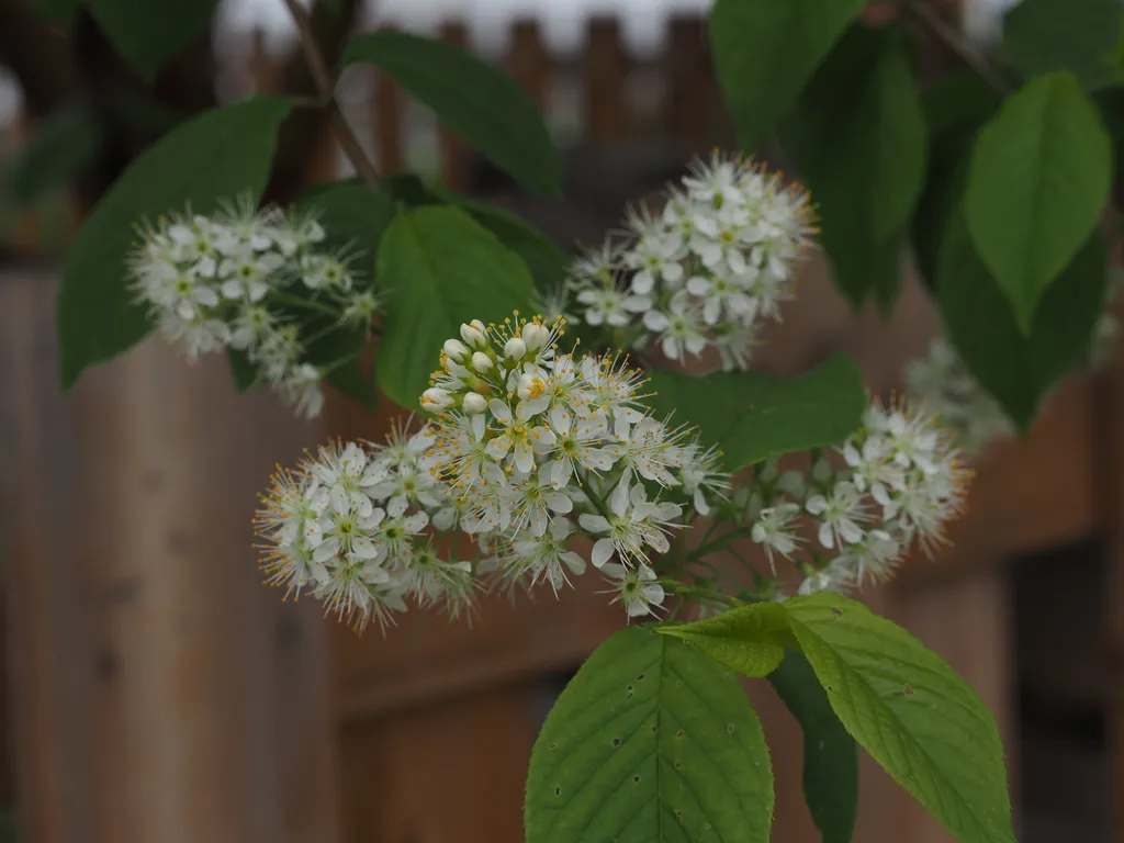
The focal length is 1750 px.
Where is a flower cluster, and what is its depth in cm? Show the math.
Location: (494, 486)
Edge pixels: (265, 541), (716, 453)
Size in pixels = √((716 − 265)² + (541 − 453)²) = 460 px
True size ≈ 6.9 cm
Depth = focal length × true size ÷ size in pixels = 1750 × 6.9 ÷ 460 = 26.2 cm
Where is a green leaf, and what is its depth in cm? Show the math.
Location: (153, 193)
Edge pixels: (60, 378), (256, 97)
Size in pixels = √((256 − 60)² + (378 − 97)²) = 343 px
True size ≈ 6.1 cm
Depth = focal length × true size ÷ size in pixels = 1750 × 6.1 ÷ 343 = 31.1 cm
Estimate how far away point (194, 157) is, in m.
0.312
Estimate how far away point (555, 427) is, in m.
0.248
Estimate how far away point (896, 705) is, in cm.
24.7
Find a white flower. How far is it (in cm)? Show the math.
Location: (629, 526)
Edge pixels: (594, 544), (677, 506)
Size in pixels = √((677 − 594)² + (544 − 506)²) = 91 px
True size ≈ 1.4 cm
Depth = focal length × true size ÷ size in pixels = 1750 × 1.4 ÷ 91 = 26.9 cm
